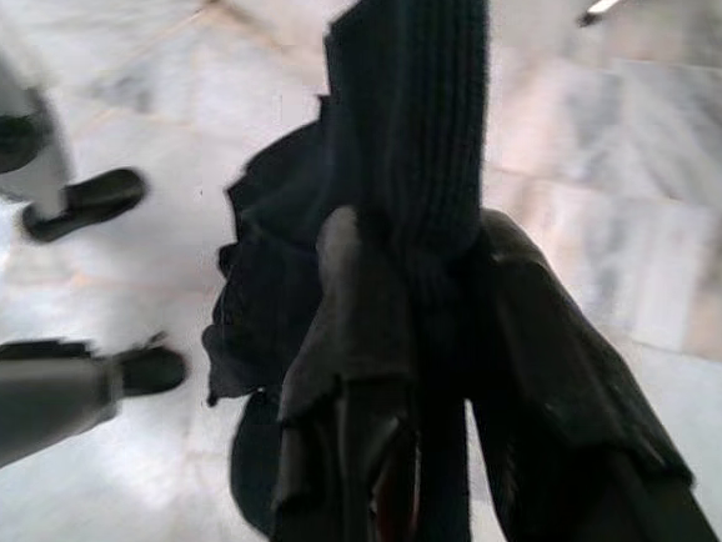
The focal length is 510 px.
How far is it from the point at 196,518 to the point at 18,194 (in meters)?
0.53

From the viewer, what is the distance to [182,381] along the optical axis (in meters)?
0.78

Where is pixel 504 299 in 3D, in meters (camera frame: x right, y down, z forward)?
(0.018, 0.004, 0.064)

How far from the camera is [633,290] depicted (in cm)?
96.0

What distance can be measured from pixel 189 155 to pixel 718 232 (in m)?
1.04

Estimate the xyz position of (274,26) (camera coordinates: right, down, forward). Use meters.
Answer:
(-0.161, -0.453, 0.921)

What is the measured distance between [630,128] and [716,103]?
8.95 inches

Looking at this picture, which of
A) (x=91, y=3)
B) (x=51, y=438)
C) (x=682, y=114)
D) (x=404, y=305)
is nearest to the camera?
(x=404, y=305)

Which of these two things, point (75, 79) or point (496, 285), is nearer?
point (496, 285)

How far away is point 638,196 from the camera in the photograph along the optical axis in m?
0.99

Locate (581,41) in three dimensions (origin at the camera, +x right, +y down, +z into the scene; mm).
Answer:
(454, -472, 1017)

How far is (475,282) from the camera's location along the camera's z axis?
0.07 m

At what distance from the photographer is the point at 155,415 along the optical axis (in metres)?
0.78

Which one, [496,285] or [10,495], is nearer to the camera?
[496,285]

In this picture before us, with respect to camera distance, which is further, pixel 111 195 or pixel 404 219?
pixel 111 195

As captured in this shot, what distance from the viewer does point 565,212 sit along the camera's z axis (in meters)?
0.96

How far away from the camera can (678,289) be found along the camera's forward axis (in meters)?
0.98

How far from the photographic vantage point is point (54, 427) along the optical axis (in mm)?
383

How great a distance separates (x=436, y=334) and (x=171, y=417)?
0.80m

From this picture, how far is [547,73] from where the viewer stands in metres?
0.99

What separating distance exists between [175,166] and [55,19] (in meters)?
0.34

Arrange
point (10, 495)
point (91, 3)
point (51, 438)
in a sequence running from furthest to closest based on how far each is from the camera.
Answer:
point (91, 3)
point (10, 495)
point (51, 438)

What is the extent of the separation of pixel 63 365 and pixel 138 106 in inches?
22.64
